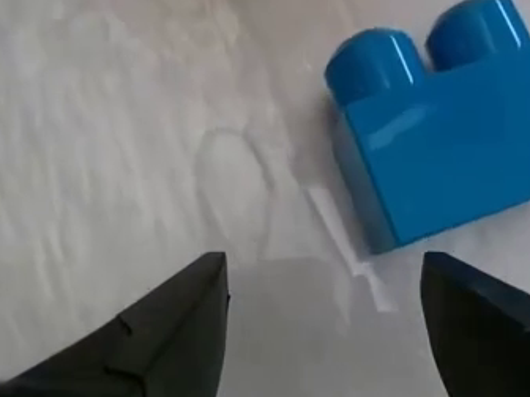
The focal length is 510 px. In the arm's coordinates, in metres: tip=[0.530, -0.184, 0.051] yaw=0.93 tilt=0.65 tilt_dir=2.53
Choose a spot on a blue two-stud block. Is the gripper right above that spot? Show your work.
Blue two-stud block: at (475, 117)
Spot straight below the gripper: (310, 299)
Error right in the image ≈ 0.041 m
Error up in the image ≈ 0.043 m
Image right, in the arm's axes = (cos(yaw), sin(yaw)) = (cos(0.93), sin(0.93)) = (0.598, 0.802)
Image up, in the arm's axes = (-sin(yaw), cos(yaw)) = (-0.802, 0.598)
Move = error right * image right + error up * image up = 0.041 * (0.598, 0.802) + 0.043 * (-0.802, 0.598) = (-0.010, 0.059) m
Target = tip + move = (0.530, -0.184) + (-0.010, 0.059) = (0.520, -0.125) m
Length of the move = sqrt((-0.010)^2 + 0.059^2) = 0.060 m
Lined up (within 0.02 m)? 0.060 >= 0.02, so no
